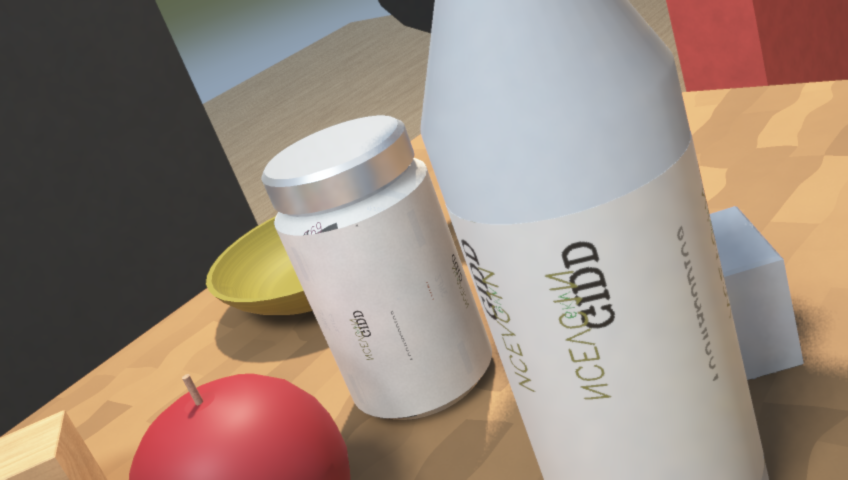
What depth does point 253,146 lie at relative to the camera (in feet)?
13.728

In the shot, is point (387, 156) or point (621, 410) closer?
point (621, 410)

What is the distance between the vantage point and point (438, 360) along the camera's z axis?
0.332 m

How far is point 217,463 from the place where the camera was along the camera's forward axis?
0.260m

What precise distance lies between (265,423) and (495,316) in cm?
8.8

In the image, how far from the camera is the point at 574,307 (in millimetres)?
204

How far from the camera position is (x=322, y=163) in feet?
1.017

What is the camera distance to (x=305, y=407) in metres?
0.282

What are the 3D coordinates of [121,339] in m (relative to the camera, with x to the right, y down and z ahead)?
(-0.298, 0.098, 0.878)

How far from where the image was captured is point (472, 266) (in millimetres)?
221

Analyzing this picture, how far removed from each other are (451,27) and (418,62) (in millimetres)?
4466

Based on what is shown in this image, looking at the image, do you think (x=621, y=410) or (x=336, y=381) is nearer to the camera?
(x=621, y=410)

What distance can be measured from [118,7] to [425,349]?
66.4 cm

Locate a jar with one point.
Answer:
(379,267)

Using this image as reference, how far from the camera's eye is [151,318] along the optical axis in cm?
90.1

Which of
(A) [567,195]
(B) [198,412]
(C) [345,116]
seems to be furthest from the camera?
(C) [345,116]

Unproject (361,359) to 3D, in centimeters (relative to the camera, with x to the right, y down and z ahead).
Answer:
(-2.3, 4.5, 33.3)

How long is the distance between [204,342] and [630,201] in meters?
0.328
